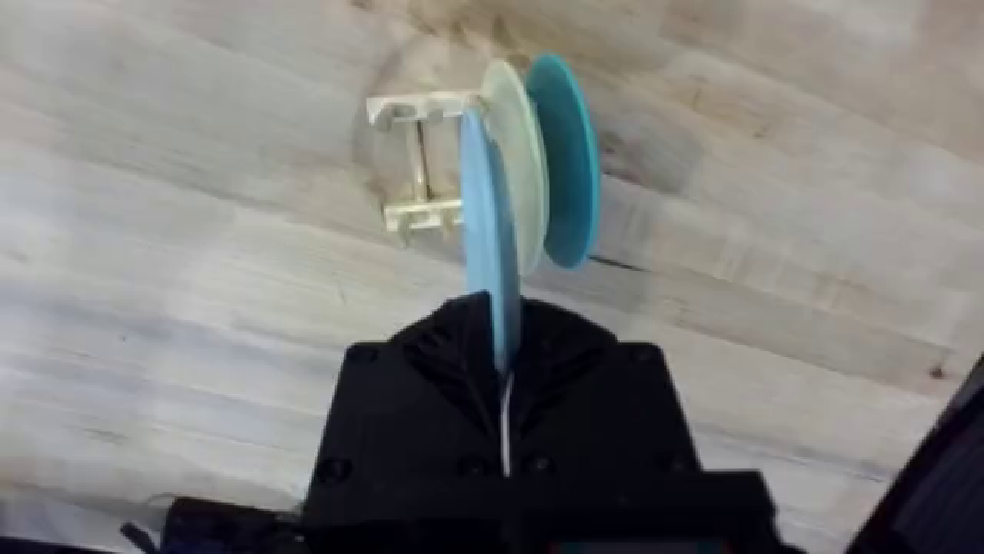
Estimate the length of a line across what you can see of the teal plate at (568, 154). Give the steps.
True size ≈ 10.3 cm
Opposite edges: (554, 56), (578, 264)
Size in pixels = √((578 - 554)² + (264 - 56)²) = 209 px
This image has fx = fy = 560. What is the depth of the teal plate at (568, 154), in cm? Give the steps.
Depth = focal length × true size / size in pixels = 560 × 10.3 / 209 = 27.6 cm
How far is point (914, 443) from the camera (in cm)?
49.8
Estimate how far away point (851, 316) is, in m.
0.441
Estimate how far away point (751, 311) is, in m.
0.430
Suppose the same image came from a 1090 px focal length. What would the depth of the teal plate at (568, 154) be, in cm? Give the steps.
Depth = focal length × true size / size in pixels = 1090 × 10.3 / 209 = 53.7 cm
